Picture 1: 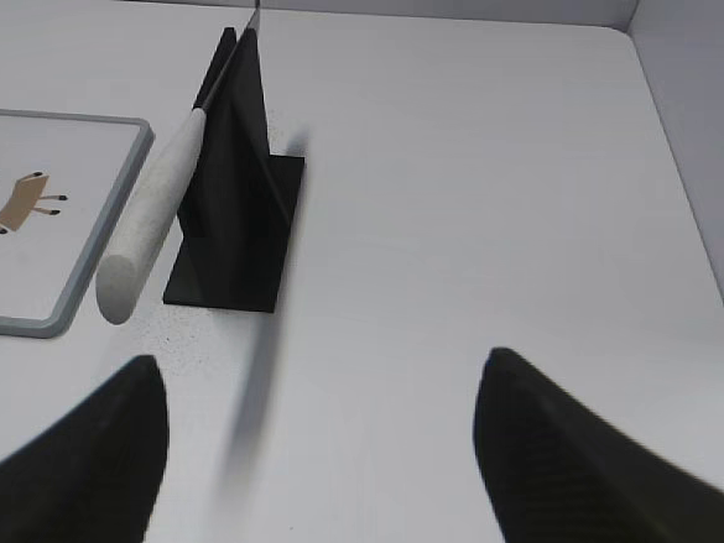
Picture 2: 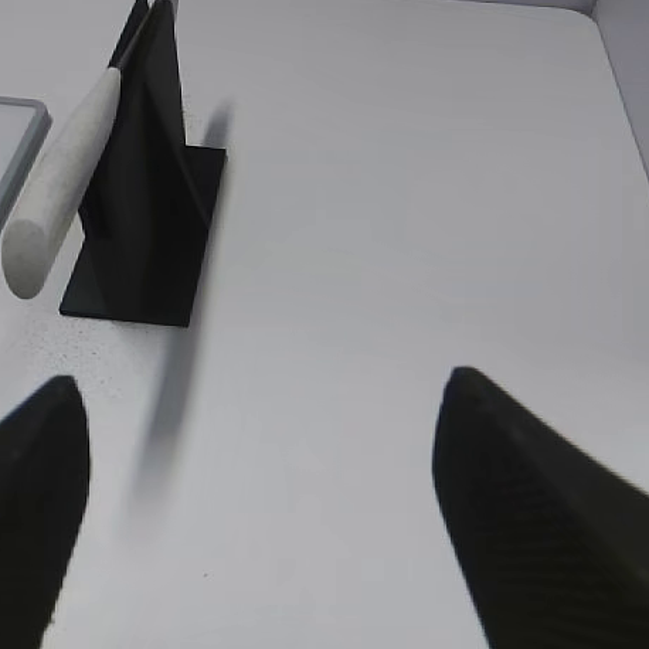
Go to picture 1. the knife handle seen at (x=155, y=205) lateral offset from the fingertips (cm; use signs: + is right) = -7.4
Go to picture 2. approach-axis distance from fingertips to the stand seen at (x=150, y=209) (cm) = 29.2
